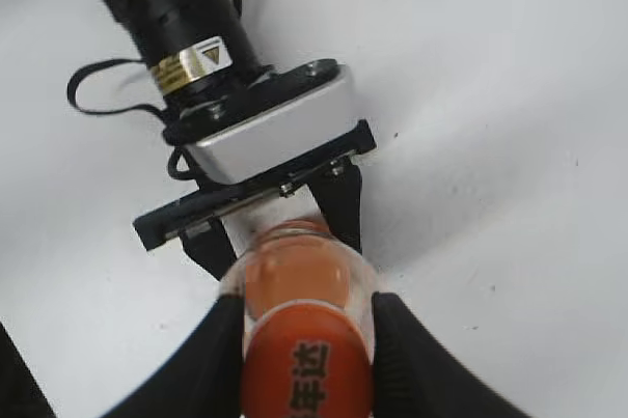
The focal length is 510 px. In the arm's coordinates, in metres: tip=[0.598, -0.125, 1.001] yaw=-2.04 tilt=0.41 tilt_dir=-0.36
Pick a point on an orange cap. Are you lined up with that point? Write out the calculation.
Orange cap: at (307, 392)
Going straight down, the gripper lands at: (309, 336)
Offset right in the picture ≈ 0.000 m
Offset up in the picture ≈ -0.007 m
Picture right, in the arm's axes = (cos(yaw), sin(yaw)) = (cos(-2.04), sin(-2.04)) = (-0.452, -0.892)
Picture up, in the arm's axes = (-sin(yaw), cos(yaw)) = (0.892, -0.452)
Move = offset right × picture right + offset up × picture up = 0.000 × (-0.452, -0.892) + (-0.007) × (0.892, -0.452) = (-0.006, 0.003) m
New position = tip + move = (0.598, -0.125) + (-0.006, 0.003) = (0.592, -0.122) m
Length of the move = √((-0.006)² + 0.003²) = 0.007 m
Lined up (within 0.02 m)? 0.007 < 0.02, so yes
